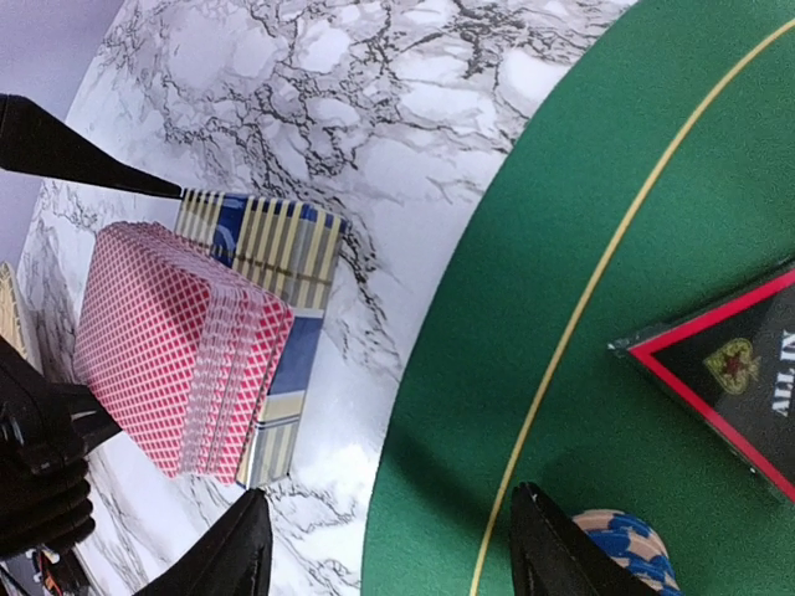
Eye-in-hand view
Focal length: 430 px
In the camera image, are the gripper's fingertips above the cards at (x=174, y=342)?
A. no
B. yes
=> A
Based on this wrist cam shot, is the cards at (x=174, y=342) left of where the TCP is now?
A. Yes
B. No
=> A
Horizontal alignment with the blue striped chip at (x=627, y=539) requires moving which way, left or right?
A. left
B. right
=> B
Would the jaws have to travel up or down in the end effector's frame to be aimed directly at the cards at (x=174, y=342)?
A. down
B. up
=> B
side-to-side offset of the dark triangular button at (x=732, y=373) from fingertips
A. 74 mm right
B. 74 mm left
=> A
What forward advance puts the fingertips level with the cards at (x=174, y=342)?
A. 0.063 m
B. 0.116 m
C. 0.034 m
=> C
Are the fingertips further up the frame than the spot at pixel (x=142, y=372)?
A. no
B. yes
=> A
